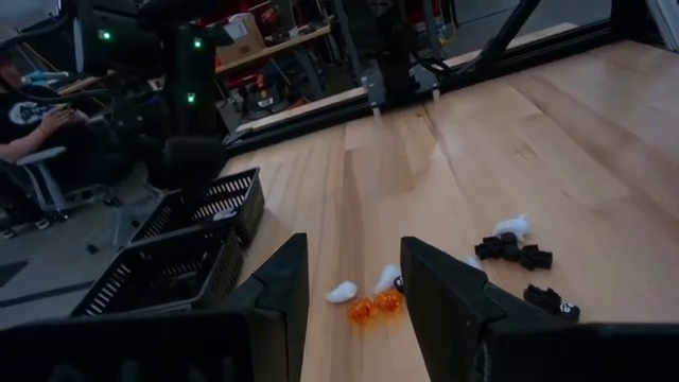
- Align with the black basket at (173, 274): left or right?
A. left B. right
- A. left
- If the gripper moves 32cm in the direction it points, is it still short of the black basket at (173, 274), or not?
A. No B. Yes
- A. No
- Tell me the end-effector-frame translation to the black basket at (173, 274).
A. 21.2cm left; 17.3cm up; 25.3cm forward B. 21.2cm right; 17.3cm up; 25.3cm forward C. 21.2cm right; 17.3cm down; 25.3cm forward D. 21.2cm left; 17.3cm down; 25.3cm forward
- D. 21.2cm left; 17.3cm down; 25.3cm forward
